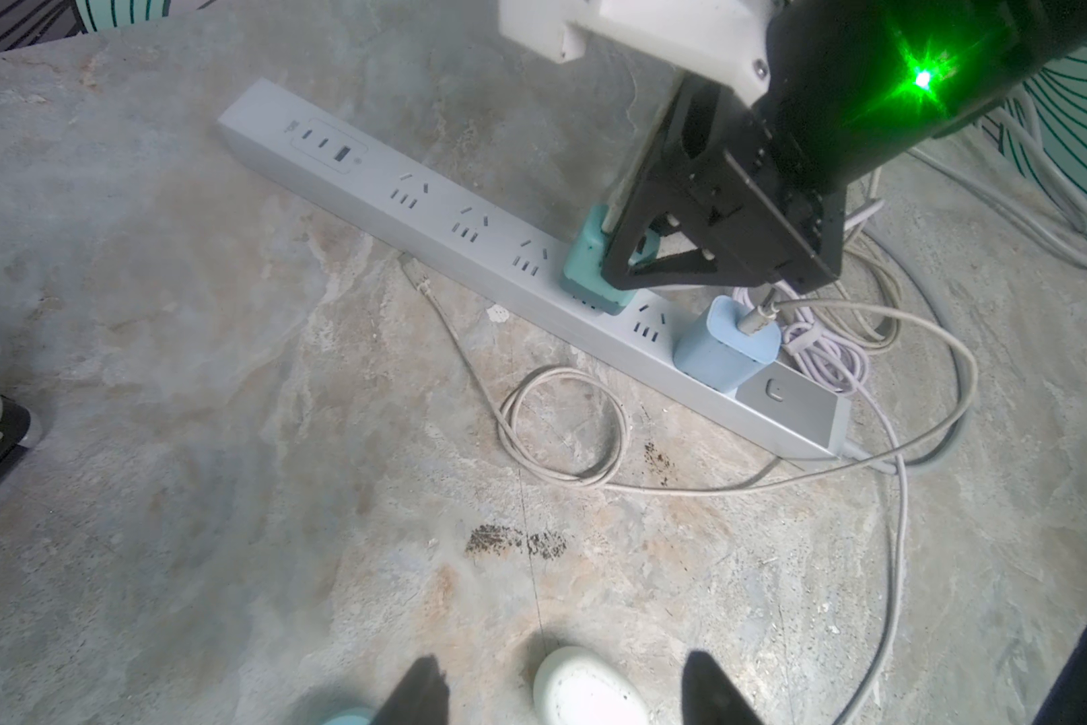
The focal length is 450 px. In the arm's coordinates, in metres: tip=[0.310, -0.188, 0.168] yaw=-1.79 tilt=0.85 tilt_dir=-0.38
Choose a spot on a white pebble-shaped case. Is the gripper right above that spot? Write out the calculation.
White pebble-shaped case: pixel (590, 710)
Going straight down, the gripper lands at: (507, 626)
Error right in the image ≈ 0.038 m
Error up in the image ≈ -0.033 m
Image right, in the arm's axes = (cos(yaw), sin(yaw)) = (cos(-1.79), sin(-1.79)) = (-0.217, -0.976)
Image up, in the arm's axes = (-sin(yaw), cos(yaw)) = (0.976, -0.217)
Move = error right × image right + error up × image up = 0.038 × (-0.217, -0.976) + (-0.033) × (0.976, -0.217) = (-0.040, -0.030) m
New position = tip + move = (0.310, -0.188) + (-0.040, -0.030) = (0.270, -0.218) m
Distance to move = √((-0.040)² + (-0.030)²) = 0.050 m
Lined up (within 0.02 m)? 0.050 ≥ 0.02, so no
